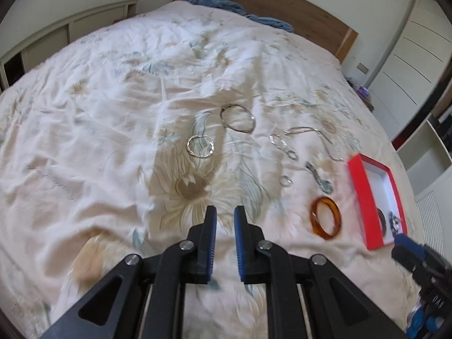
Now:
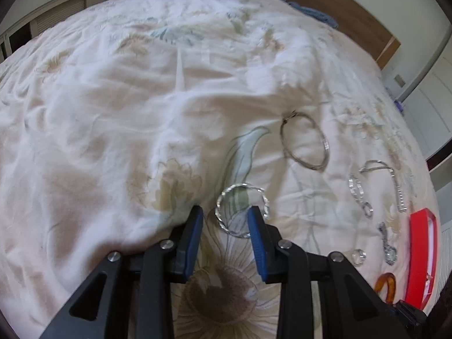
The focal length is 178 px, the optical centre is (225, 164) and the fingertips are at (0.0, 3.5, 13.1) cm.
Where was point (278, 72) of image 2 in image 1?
[219, 83]
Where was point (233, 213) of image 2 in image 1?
[201, 148]
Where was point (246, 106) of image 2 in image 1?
[199, 102]
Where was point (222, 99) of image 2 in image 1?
[186, 101]
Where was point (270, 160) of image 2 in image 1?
[214, 126]
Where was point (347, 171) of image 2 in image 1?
[269, 132]
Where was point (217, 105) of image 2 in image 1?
[184, 104]
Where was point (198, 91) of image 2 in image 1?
[174, 98]
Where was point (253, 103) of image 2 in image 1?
[202, 101]
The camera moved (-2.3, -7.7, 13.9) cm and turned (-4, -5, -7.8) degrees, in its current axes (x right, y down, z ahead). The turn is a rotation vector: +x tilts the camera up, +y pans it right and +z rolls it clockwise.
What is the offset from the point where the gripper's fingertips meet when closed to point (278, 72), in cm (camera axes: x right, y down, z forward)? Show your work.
In image 1: (219, 83)
Lens distortion: too large to triangulate
Depth by eye ≈ 18.8 cm
Right of the camera ≈ 6.4 cm
Down from the camera ≈ -11.0 cm
Offset = (right, down, depth) - fingertips = (6.4, -11.0, 18.8) - (0.0, 3.5, 13.1) = (6.4, -14.5, 5.7) cm
Between the fingers? no
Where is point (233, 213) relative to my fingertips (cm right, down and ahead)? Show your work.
In image 1: (201, 148)
Lens distortion: small
Corrected for the turn = (201, 148) rotated by (4, 5, 7.8) degrees = (220, 133)
Disparity in y = 133 - 213 = -80 px
Pixels from centre = 133 - 164 = -31 px
Depth = (focal length · move down - pixels from centre · move ahead) / disparity = (178 · (-7.7) - (-31) · 13.9) / (-80) = (-1370.6 - (-430.9)) / (-80) = -939.7 / (-80) = 11.7 cm
Right of the camera = (x - centre x) · depth / focal length = (233 - 225) · 11.7 / 178 = 0.5 cm
Down from the camera = (y - centre y) · depth / focal length = (213 - 164) · 11.7 / 178 = 3.2 cm
Offset = (right, down, depth) - fingertips = (0.5, 3.2, 11.7) - (0.0, 3.5, 13.1) = (0.5, -0.3, -1.4) cm
Between the fingers? yes
